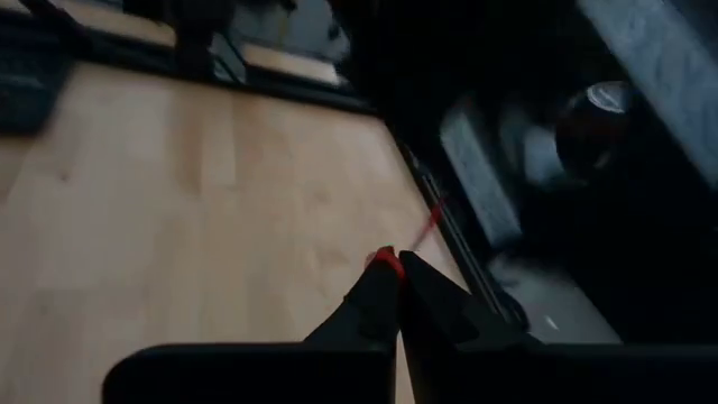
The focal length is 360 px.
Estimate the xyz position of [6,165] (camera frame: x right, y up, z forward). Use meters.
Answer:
(-0.361, 0.038, 0.366)

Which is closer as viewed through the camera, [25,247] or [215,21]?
[25,247]

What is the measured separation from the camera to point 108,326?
0.998ft

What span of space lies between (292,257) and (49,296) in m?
0.219

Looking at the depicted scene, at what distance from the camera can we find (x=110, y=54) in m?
0.527

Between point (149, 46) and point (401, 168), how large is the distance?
1.480ft

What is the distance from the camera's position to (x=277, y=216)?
1.509ft

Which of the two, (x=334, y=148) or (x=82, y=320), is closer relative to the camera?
(x=82, y=320)

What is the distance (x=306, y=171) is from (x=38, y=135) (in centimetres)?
31.4

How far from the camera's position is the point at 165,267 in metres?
0.358

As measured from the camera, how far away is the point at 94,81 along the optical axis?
1.632ft

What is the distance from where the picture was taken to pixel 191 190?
0.435 meters

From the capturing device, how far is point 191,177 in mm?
447

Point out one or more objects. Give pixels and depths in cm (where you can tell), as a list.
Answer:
- cord (384, 258)
- short stretch (426, 220): 57.0 cm

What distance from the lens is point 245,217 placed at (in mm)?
439

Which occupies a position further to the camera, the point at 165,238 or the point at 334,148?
the point at 334,148

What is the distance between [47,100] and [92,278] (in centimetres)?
24.4

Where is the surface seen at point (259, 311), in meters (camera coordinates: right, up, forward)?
(-0.103, -0.108, 0.365)
